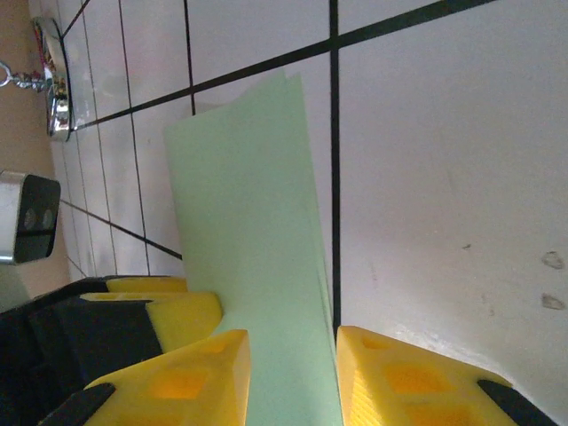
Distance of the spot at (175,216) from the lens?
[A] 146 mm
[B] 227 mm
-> B
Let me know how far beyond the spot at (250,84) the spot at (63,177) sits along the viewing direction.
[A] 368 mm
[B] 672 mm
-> A
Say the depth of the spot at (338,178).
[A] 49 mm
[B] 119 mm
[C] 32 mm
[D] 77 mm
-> B
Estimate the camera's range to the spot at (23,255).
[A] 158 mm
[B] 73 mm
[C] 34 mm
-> A
